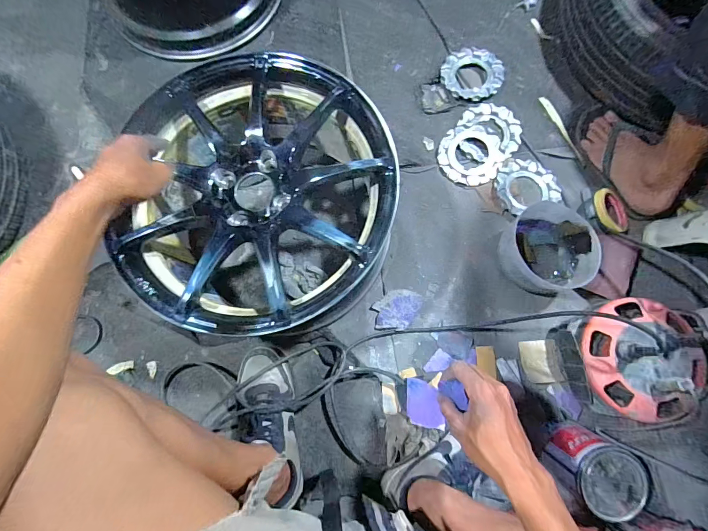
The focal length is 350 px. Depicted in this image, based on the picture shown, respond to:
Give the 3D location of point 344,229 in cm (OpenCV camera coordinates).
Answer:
(-1.9, -7.3, 71.0)

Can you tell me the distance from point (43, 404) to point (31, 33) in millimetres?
1031

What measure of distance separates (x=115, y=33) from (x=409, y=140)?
2.379 feet

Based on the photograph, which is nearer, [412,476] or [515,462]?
[515,462]

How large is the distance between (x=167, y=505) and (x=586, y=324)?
0.653 meters

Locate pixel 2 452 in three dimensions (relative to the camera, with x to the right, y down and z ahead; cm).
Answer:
(-22.1, 11.8, 22.0)

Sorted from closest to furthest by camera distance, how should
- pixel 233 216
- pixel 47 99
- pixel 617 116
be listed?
1. pixel 233 216
2. pixel 617 116
3. pixel 47 99

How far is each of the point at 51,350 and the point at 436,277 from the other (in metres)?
0.587

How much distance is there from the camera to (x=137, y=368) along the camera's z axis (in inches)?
25.97

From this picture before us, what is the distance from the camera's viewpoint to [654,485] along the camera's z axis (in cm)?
55.1

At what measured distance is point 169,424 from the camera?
1.274 ft

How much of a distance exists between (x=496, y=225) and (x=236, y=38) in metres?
0.709

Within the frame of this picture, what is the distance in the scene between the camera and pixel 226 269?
69.7 centimetres

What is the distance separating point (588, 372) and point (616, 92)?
0.534 meters

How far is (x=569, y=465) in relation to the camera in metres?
0.535

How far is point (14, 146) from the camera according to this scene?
711 mm

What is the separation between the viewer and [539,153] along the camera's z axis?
746mm

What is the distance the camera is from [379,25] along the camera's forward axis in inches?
31.70

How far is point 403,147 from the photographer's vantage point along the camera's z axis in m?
0.747

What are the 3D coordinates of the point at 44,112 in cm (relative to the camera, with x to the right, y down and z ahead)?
(-68.9, -34.2, 78.0)

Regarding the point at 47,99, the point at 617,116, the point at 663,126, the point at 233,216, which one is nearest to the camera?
the point at 233,216

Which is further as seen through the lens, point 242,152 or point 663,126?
point 663,126
